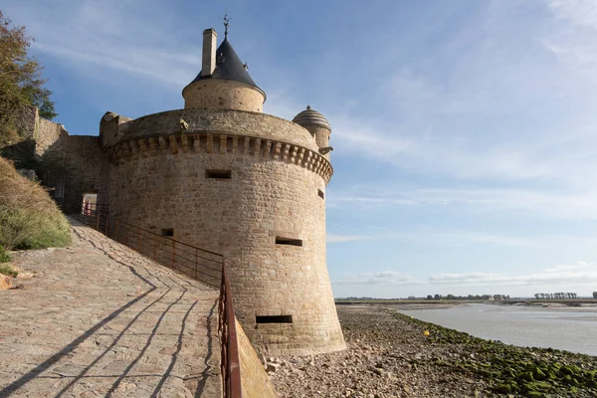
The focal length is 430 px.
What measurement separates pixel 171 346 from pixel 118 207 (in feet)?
33.2

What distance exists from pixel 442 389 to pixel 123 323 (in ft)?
26.5

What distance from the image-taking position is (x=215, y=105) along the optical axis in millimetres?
16062

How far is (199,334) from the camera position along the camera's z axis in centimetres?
583

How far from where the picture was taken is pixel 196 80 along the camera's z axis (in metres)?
16.3

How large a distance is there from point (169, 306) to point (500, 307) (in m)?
83.5

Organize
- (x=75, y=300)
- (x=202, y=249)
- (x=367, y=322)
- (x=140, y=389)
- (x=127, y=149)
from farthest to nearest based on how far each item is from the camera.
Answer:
(x=367, y=322)
(x=127, y=149)
(x=202, y=249)
(x=75, y=300)
(x=140, y=389)

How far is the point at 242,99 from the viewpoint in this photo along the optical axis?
16.2 metres

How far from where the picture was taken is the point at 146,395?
3.85m

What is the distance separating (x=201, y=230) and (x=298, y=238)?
3049mm

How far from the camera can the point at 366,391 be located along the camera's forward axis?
32.9ft

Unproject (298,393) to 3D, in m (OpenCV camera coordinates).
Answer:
(0.01, 4.40, 9.80)

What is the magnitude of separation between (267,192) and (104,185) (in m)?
6.63

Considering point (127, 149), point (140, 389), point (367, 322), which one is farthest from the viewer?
point (367, 322)

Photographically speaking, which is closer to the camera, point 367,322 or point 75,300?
point 75,300

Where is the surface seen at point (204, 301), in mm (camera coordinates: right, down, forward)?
(-1759, 1926, 8109)

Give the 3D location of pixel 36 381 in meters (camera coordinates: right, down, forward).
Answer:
(-2.35, 1.63, 3.88)

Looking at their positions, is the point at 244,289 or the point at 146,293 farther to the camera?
the point at 244,289

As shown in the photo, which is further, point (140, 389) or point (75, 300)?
point (75, 300)

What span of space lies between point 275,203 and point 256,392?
7.78 m

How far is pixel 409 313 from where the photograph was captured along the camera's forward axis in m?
55.1

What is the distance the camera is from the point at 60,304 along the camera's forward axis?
22.0ft

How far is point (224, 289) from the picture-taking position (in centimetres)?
632
